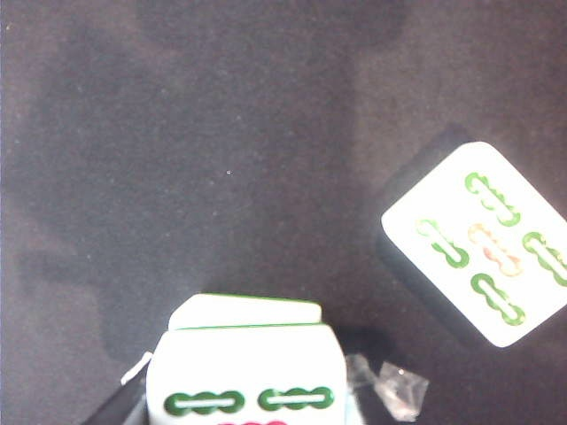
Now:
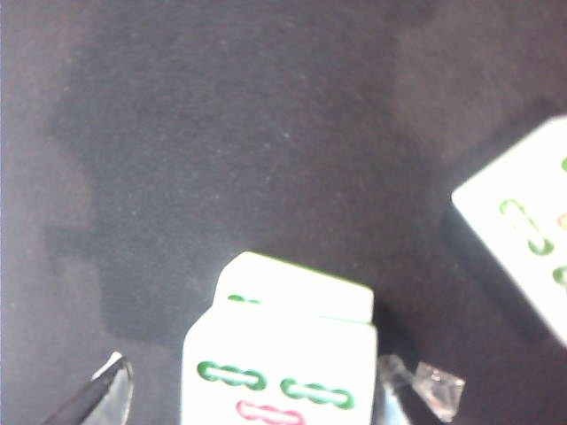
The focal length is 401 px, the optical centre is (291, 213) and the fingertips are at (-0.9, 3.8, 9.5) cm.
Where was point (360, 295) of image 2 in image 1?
[310, 310]
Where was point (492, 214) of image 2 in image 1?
[411, 234]
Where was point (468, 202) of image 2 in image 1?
[393, 223]
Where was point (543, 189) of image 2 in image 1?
[453, 208]
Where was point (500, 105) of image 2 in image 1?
[416, 135]
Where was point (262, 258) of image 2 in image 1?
[215, 296]
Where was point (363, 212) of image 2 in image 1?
[305, 239]
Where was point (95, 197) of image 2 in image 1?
[50, 242]
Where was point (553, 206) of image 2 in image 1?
[463, 223]
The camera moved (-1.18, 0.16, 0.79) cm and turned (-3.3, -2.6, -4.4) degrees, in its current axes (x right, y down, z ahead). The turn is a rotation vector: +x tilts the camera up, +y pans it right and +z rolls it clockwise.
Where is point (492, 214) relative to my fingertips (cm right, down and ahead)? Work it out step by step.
In image 1: (411, 234)
Lens distortion: small
With the camera's turn undone = (411, 234) rotated by (3.3, 2.6, 4.4) degrees = (430, 221)
Disparity in x = 430 - 492 = -62 px
Pixels from centre = 430 - 291 = 139 px
Depth = (focal length * move right - pixels from centre * move ahead) / disparity = (401 * (-1.18) - 139 * 0.79) / (-62) = (-473.18 - 109.81) / (-62) = -582.99 / (-62) = 9.4 cm
Right of the camera = (x - centre x) * depth / focal length = (492 - 291) * 9.4 / 401 = 4.7 cm
Down from the camera = (y - centre y) * depth / focal length = (214 - 213) * 9.4 / 401 = 0.0 cm
Offset = (right, down, depth) - fingertips = (4.7, 0.0, 9.4) - (-0.9, 3.8, 9.5) = (5.6, -3.8, -0.1) cm
Is that point where the fingertips would close? no
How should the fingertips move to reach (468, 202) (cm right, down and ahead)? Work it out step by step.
In image 1: (393, 223)
Lens distortion: small
With the camera's turn undone = (393, 223) rotated by (3.3, 2.6, 4.4) degrees = (412, 208)
Disparity in x = 412 - 468 = -56 px
Pixels from centre = 412 - 291 = 121 px
Depth = (focal length * move right - pixels from centre * move ahead) / disparity = (401 * (-1.18) - 121 * 0.79) / (-56) = (-473.18 - 95.59) / (-56) = -568.77 / (-56) = 10.2 cm
Right of the camera = (x - centre x) * depth / focal length = (468 - 291) * 10.2 / 401 = 4.5 cm
Down from the camera = (y - centre y) * depth / focal length = (202 - 213) * 10.2 / 401 = -0.3 cm
Offset = (right, down, depth) - fingertips = (4.5, -0.3, 10.2) - (-0.9, 3.8, 9.5) = (5.4, -4.1, 0.7) cm
Is that point where the fingertips would close? no
